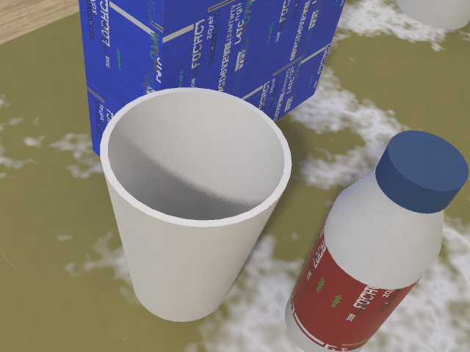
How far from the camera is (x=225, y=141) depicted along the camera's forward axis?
250 millimetres

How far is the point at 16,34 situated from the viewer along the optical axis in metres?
1.400

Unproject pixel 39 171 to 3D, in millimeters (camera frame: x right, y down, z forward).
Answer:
(-125, -3, 323)

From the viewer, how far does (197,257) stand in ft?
0.674

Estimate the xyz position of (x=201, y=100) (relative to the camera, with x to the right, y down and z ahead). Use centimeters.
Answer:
(-1.6, -3.6, 23.7)

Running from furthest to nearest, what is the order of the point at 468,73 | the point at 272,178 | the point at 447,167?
the point at 468,73 > the point at 272,178 > the point at 447,167

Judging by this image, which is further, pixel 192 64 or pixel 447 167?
pixel 192 64

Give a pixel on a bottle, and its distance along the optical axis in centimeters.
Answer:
[375,244], 19.6 centimeters

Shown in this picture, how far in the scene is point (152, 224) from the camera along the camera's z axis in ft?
0.623

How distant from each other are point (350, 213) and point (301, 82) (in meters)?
0.196

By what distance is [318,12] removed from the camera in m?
0.330

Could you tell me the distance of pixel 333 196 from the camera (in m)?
0.345

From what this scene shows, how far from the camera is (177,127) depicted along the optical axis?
0.246 m

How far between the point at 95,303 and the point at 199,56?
0.141 metres

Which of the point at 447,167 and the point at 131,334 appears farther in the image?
the point at 131,334

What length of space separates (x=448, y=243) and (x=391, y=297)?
0.139 metres

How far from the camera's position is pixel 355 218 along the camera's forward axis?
0.657ft

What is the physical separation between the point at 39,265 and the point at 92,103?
99mm
